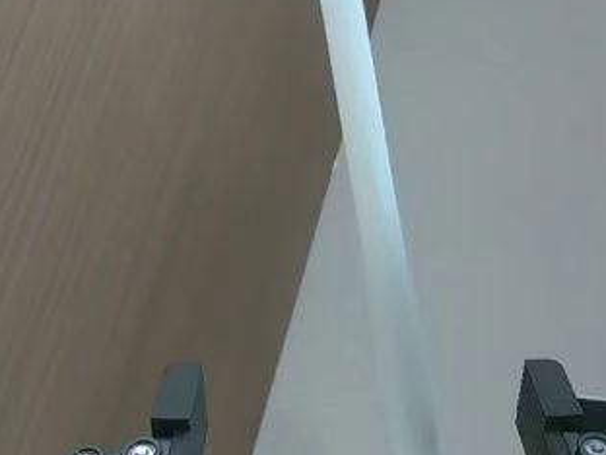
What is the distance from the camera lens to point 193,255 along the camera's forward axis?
70.7 cm

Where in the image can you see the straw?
(370, 185)

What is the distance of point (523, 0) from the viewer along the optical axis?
3.092 feet

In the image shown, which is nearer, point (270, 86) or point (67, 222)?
point (67, 222)

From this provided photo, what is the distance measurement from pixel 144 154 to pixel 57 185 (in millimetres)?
97

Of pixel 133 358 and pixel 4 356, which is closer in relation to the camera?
pixel 4 356

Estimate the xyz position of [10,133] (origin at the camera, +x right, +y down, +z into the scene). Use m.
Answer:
(-0.183, -0.059, 0.488)

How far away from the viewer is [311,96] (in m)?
0.87

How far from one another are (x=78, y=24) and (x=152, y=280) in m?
0.23

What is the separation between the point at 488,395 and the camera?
82.8 cm

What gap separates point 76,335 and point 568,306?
52.1 cm

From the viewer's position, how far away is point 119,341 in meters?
0.63

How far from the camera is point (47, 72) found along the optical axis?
1.664ft

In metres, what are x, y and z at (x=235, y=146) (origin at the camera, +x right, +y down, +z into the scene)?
(-0.064, -0.078, 0.742)

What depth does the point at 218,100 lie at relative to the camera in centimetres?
69.9

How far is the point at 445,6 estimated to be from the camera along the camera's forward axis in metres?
0.98

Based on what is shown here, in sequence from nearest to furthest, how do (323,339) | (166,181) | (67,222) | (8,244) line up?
(8,244), (67,222), (166,181), (323,339)

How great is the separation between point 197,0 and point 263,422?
49.5 centimetres
